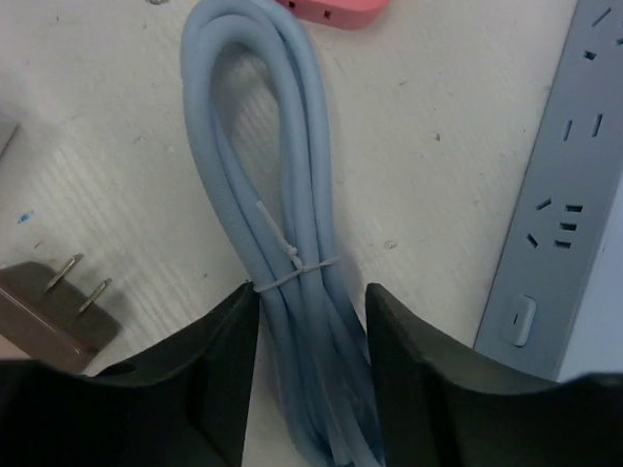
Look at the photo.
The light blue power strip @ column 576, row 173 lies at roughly 0.138 m from the camera.
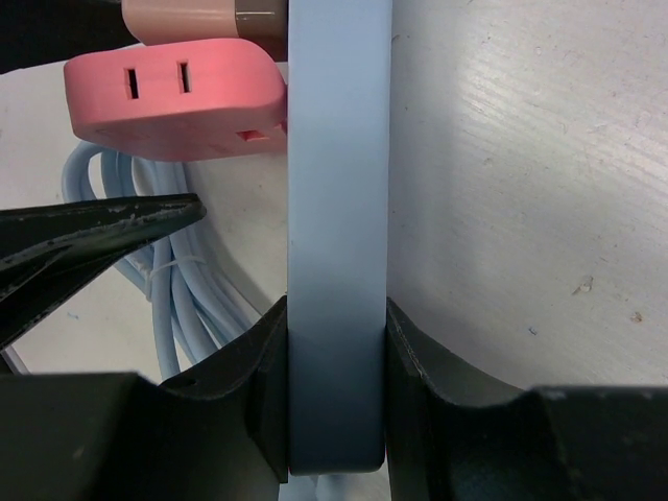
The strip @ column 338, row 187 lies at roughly 0.107 m from the camera.
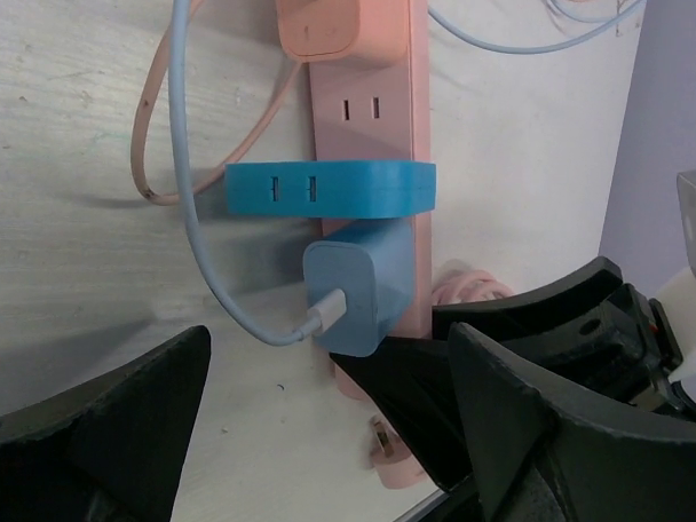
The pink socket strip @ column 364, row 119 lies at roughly 0.168 m from the camera.
